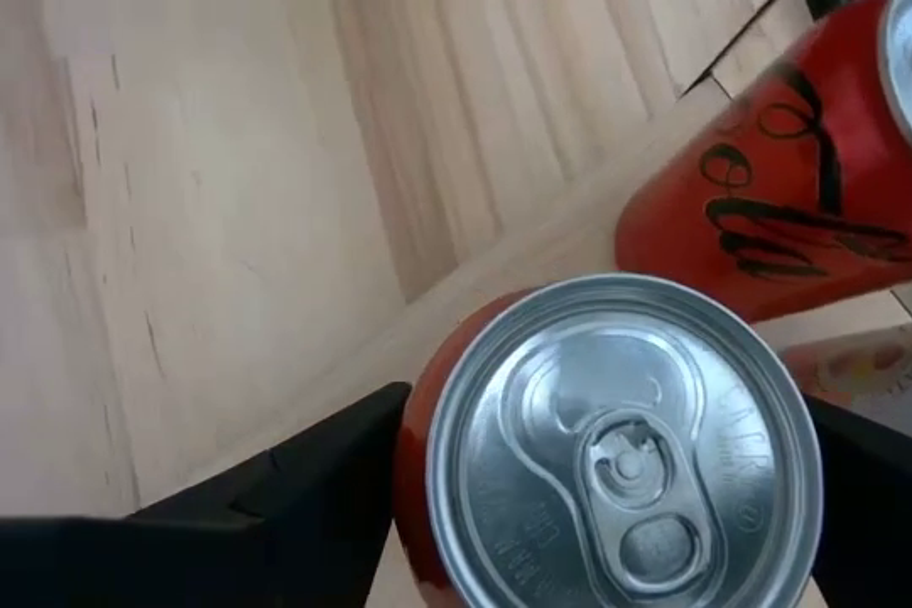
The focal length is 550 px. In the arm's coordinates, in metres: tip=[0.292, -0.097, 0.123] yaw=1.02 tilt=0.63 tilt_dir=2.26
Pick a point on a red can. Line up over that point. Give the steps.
Red can: at (884, 161)
Where the gripper would land: (589, 400)
Gap right in the picture ≈ 0.050 m
Gap up in the picture ≈ 0.043 m
Picture right, in the arm's axes = (cos(yaw), sin(yaw)) = (cos(1.02), sin(1.02)) = (0.523, 0.852)
Picture up, in the arm's axes = (-sin(yaw), cos(yaw)) = (-0.852, 0.523)
Move = gap right * picture right + gap up * picture up = 0.050 * (0.523, 0.852) + 0.043 * (-0.852, 0.523) = (-0.010, 0.065) m
Target = tip + move = (0.292, -0.097) + (-0.010, 0.065) = (0.282, -0.032) m
Distance to move = sqrt((-0.010)^2 + 0.065^2) = 0.066 m
Lined up to begin with (within 0.02 m)? 0.066 >= 0.02, so no
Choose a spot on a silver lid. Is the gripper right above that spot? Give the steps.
Silver lid: at (625, 466)
Where the gripper would land: (589, 400)
Gap right in the picture ≈ -0.006 m, ignoring height (the point only appears right of the landing spot because of the viewpoint)
Gap up in the picture ≈ -0.012 m
Picture right, in the arm's axes = (cos(yaw), sin(yaw)) = (cos(1.02), sin(1.02)) = (0.523, 0.852)
Picture up, in the arm's axes = (-sin(yaw), cos(yaw)) = (-0.852, 0.523)
Move = gap right * picture right + gap up * picture up = -0.006 * (0.523, 0.852) + (-0.012) * (-0.852, 0.523) = (0.007, -0.011) m
Target = tip + move = (0.292, -0.097) + (0.007, -0.011) = (0.299, -0.108) m
Distance to move = sqrt(0.007^2 + (-0.011)^2) = 0.013 m
Lined up (within 0.02 m)? 0.013 < 0.02, so yes
